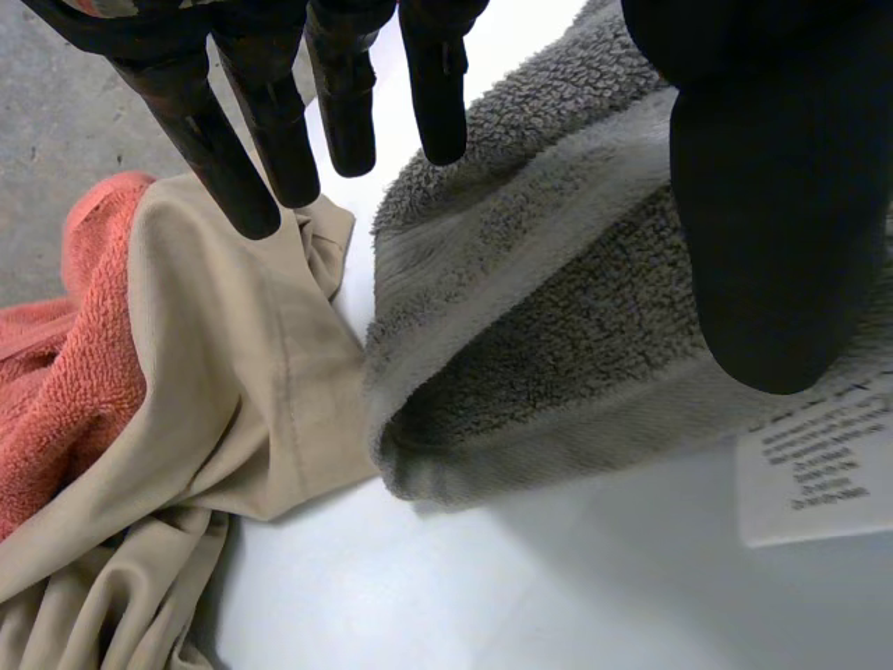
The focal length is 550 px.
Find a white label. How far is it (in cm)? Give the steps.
Position in the image: (816, 461)
Edges: (810, 401), (826, 537)
Apparent size = √((826 − 810)² + (537 − 401)²) = 137 px
Real size ≈ 2.6 cm
Distance = focal length × real size ÷ apparent size = 550 × 2.6 ÷ 137 = 10.4 cm
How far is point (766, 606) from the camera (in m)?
0.10
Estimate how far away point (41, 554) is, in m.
0.19
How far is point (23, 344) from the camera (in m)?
0.30
